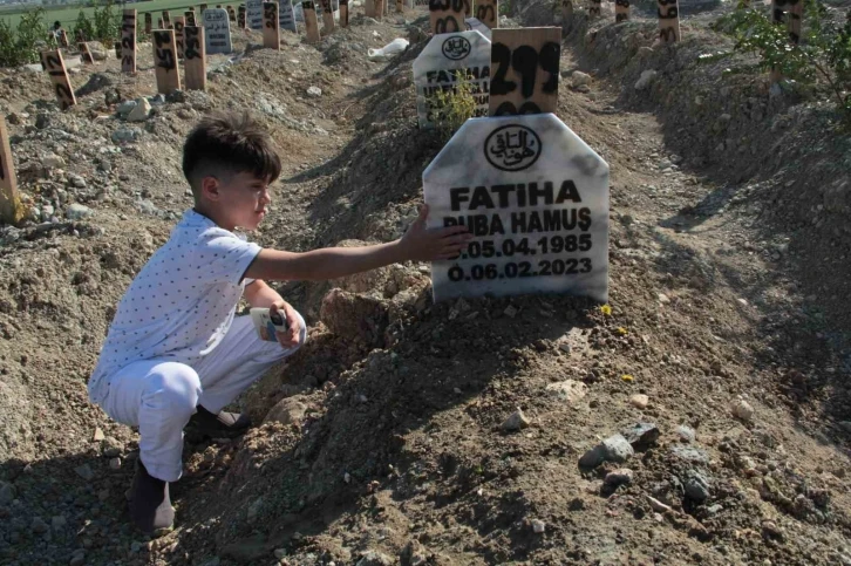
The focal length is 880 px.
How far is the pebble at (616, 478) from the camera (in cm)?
258.0
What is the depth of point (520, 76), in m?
3.63
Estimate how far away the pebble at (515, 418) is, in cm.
291.6
